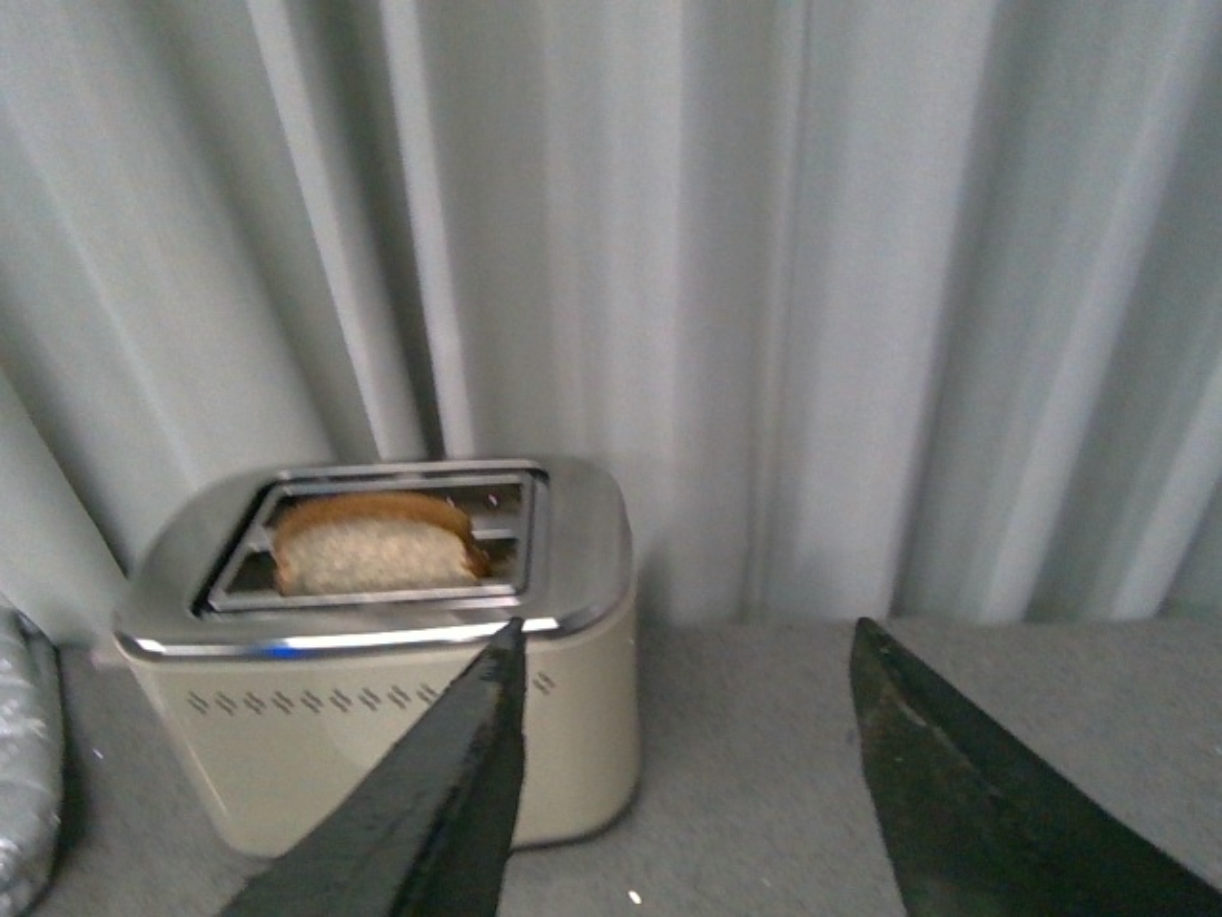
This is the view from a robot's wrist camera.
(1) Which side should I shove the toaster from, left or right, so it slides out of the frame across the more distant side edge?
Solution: left
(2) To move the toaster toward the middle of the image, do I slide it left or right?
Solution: right
